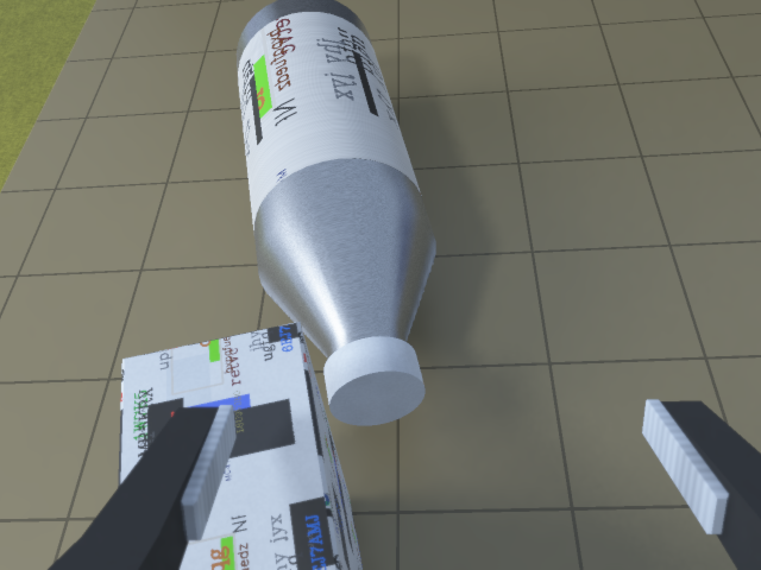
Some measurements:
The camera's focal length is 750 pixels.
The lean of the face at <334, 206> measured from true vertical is 63°.
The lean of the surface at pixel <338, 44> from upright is 64°.
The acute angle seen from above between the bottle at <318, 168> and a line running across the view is 80°.
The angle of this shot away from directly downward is 40°.
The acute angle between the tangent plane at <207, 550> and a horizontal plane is 0°.
